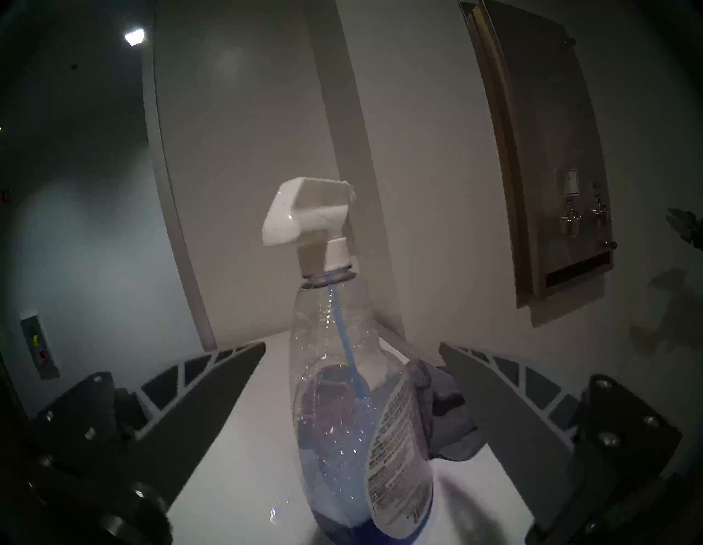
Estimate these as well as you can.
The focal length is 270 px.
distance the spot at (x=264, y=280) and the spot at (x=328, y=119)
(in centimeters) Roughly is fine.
~46 cm

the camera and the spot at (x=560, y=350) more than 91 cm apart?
no

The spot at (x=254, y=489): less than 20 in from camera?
yes

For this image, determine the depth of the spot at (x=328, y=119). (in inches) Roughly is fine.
~26 in

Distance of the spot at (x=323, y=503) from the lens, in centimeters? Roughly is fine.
~14 cm

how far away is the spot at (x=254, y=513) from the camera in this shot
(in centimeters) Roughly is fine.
~22 cm

